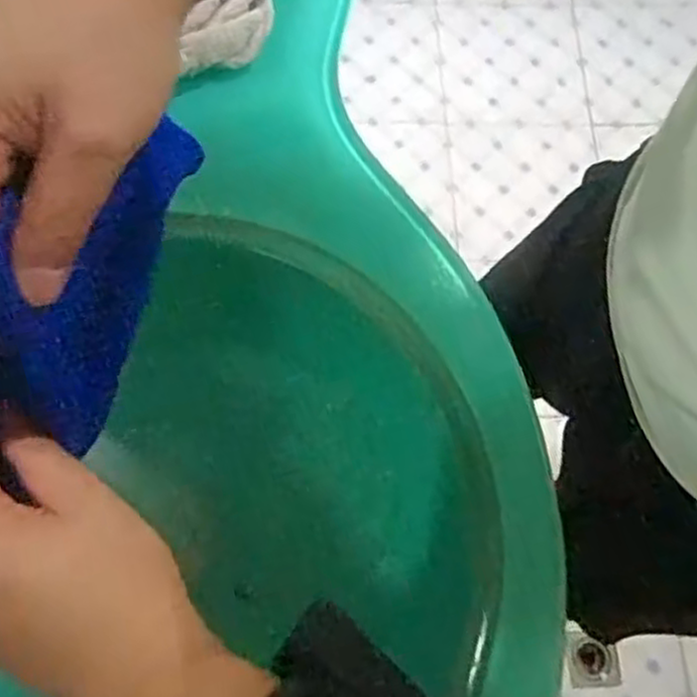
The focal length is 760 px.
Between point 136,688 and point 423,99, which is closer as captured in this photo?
point 136,688

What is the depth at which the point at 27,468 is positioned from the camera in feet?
0.97

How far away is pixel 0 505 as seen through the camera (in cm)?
27.7

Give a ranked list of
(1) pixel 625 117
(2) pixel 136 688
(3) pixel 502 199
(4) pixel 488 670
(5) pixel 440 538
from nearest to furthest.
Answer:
1. (2) pixel 136 688
2. (4) pixel 488 670
3. (5) pixel 440 538
4. (3) pixel 502 199
5. (1) pixel 625 117

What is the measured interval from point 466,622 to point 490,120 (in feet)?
4.32

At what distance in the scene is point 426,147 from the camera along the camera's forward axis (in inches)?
61.97

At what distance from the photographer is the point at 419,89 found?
1582 millimetres

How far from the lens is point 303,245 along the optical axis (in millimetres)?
531

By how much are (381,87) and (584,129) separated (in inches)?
17.75

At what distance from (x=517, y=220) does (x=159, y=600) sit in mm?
1350

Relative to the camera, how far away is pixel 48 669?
276 mm

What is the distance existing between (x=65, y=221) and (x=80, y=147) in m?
0.03

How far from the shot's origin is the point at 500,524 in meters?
0.49

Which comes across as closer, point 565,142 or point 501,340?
point 501,340

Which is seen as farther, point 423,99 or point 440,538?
point 423,99

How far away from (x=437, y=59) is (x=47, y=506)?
1.50 meters

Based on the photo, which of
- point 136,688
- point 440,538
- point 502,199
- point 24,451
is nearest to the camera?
point 136,688

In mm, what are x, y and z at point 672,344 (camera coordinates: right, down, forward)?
(139, -3, 335)

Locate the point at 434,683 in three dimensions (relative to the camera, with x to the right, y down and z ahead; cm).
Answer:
(4.9, 19.1, 45.6)

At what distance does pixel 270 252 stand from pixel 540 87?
1.31 meters

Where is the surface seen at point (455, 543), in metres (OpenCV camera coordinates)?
(0.067, 0.121, 0.495)

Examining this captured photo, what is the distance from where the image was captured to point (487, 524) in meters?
0.49

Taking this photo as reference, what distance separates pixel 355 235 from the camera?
53.6 cm
